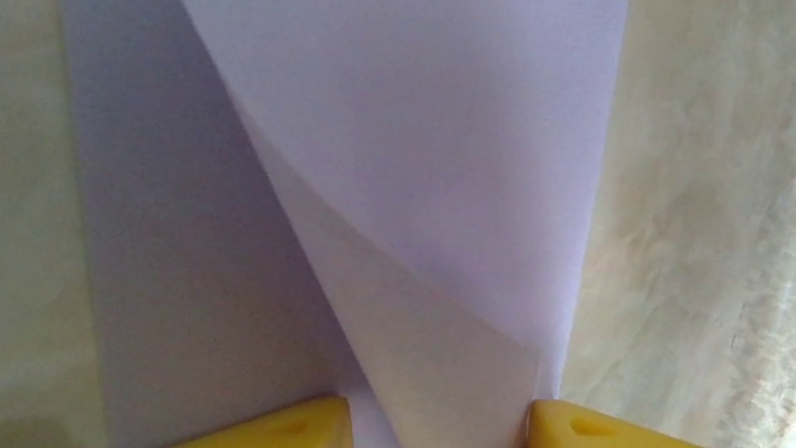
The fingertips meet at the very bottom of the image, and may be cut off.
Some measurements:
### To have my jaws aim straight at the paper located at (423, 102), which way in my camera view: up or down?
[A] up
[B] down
A

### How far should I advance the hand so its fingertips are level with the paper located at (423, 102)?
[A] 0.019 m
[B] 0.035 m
A

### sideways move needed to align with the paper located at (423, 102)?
0.003 m to the left

